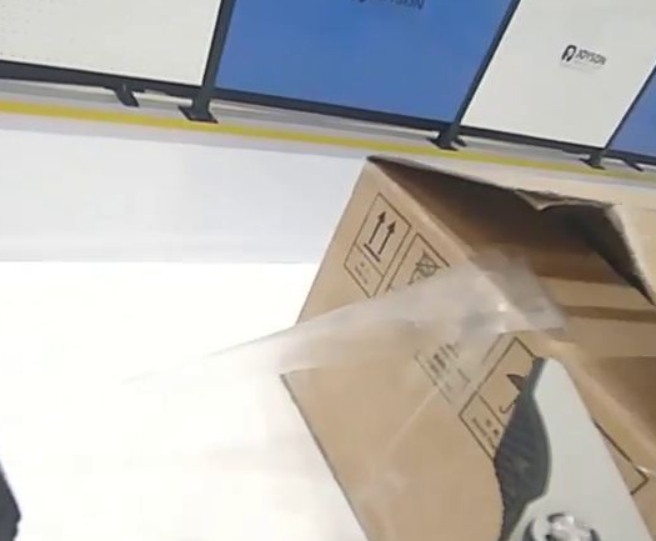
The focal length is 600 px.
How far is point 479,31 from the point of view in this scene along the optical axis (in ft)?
10.518

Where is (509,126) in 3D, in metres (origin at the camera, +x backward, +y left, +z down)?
(-3.747, -1.036, -0.825)

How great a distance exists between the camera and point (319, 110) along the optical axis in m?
3.015

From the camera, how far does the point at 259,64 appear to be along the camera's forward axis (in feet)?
8.868

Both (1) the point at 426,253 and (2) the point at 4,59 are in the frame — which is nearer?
(1) the point at 426,253

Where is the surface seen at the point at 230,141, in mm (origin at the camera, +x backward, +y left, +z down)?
(-2557, 408, -543)

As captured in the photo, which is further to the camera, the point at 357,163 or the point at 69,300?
the point at 357,163

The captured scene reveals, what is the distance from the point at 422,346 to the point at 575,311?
6.6 cm

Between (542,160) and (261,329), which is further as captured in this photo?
(542,160)

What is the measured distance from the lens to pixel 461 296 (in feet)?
0.882

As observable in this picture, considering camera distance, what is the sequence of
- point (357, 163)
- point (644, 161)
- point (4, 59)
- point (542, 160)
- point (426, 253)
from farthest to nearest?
point (644, 161) → point (542, 160) → point (357, 163) → point (4, 59) → point (426, 253)

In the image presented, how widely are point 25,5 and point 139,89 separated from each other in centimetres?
54.6

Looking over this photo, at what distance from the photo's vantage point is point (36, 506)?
26.7 centimetres

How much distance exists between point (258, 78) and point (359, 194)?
2.542m

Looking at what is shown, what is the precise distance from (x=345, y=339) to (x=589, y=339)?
0.330 ft

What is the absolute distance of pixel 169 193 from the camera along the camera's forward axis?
2011mm

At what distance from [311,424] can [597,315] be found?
0.175 metres

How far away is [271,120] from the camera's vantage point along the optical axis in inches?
116.72

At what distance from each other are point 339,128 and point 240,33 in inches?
31.45

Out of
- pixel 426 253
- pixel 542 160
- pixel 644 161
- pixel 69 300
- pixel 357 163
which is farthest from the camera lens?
pixel 644 161

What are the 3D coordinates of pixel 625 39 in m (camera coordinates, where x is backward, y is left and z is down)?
(-3.787, -1.689, -1.319)

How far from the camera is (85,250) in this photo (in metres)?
1.563

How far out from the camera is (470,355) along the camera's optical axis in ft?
0.884
